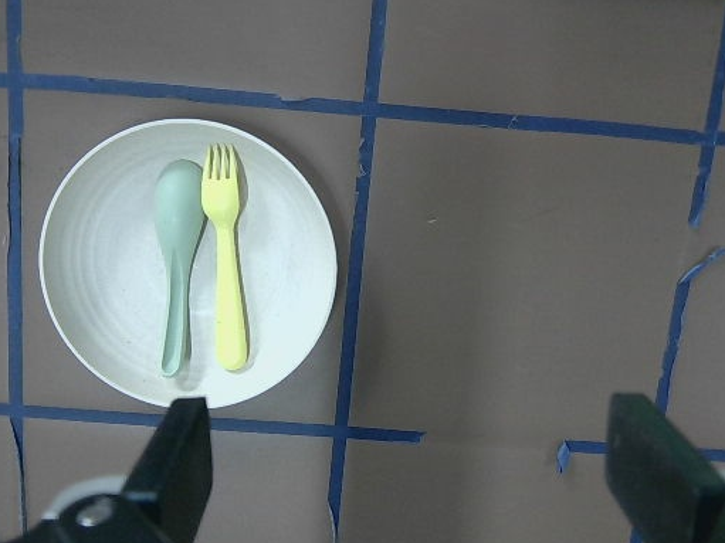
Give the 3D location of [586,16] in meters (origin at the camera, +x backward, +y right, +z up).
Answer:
(-0.435, 0.148, 0.169)

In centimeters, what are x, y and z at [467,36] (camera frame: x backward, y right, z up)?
(-43.5, 6.9, 15.6)

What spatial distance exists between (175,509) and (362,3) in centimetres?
38.0

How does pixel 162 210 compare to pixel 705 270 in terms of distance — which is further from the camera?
pixel 705 270

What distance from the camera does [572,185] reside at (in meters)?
0.46

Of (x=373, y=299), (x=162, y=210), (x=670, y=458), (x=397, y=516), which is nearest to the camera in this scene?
(x=670, y=458)

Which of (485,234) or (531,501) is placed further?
(531,501)

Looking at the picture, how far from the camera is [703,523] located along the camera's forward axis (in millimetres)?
108

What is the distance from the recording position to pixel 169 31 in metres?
0.43

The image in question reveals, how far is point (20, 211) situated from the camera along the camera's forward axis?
455 millimetres

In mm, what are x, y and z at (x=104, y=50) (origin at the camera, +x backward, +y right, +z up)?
(-431, -170, 146)

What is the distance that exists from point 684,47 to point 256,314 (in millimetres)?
345

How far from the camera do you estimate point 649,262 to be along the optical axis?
18.67 inches

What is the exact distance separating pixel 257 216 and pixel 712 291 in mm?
331

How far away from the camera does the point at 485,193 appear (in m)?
0.46

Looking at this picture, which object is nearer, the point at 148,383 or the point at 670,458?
the point at 670,458

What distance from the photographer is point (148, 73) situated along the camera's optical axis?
0.44 metres

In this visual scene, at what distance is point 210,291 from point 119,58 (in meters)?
0.17

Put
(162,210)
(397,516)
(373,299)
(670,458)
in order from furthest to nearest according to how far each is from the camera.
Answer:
1. (397,516)
2. (373,299)
3. (162,210)
4. (670,458)

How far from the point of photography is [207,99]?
442 millimetres

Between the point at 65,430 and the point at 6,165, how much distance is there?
0.20m

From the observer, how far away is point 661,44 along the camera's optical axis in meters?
0.44

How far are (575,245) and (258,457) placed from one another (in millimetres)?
278
